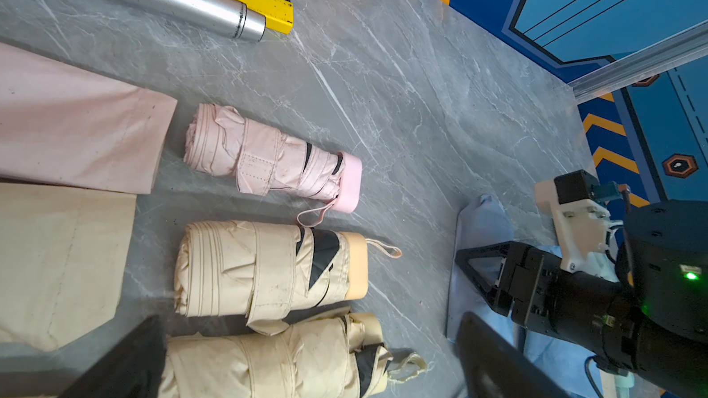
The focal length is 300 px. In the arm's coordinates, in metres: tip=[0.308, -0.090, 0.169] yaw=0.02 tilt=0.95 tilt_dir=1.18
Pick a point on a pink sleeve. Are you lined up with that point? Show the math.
Pink sleeve: at (34, 116)
Where the gripper would land, going straight down: (222, 307)
Error right in the picture ≈ -0.124 m
Error up in the picture ≈ 0.105 m
Picture right, in the arm's axes = (cos(yaw), sin(yaw)) = (cos(0.02), sin(0.02)) = (1.000, 0.020)
Picture up, in the arm's axes = (-sin(yaw), cos(yaw)) = (-0.020, 1.000)
Move = error right * picture right + error up * picture up = -0.124 * (1.000, 0.020) + 0.105 * (-0.020, 1.000) = (-0.126, 0.103) m
Target = tip + move = (0.308, -0.090) + (-0.126, 0.103) = (0.182, 0.013) m
Length of the move = sqrt((-0.126)^2 + 0.103^2) = 0.163 m
Lined up (within 0.02 m)? 0.163 >= 0.02, so no
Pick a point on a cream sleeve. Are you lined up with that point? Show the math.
Cream sleeve: at (2, 260)
Where the gripper would land, going straight down: (222, 307)
Error right in the picture ≈ -0.114 m
Error up in the picture ≈ 0.024 m
Picture right, in the arm's axes = (cos(yaw), sin(yaw)) = (cos(0.02), sin(0.02)) = (1.000, 0.020)
Picture up, in the arm's axes = (-sin(yaw), cos(yaw)) = (-0.020, 1.000)
Move = error right * picture right + error up * picture up = -0.114 * (1.000, 0.020) + 0.024 * (-0.020, 1.000) = (-0.114, 0.022) m
Target = tip + move = (0.308, -0.090) + (-0.114, 0.022) = (0.194, -0.068) m
Length of the move = sqrt((-0.114)^2 + 0.022^2) = 0.116 m
Lined up (within 0.02 m)? 0.116 >= 0.02, so no
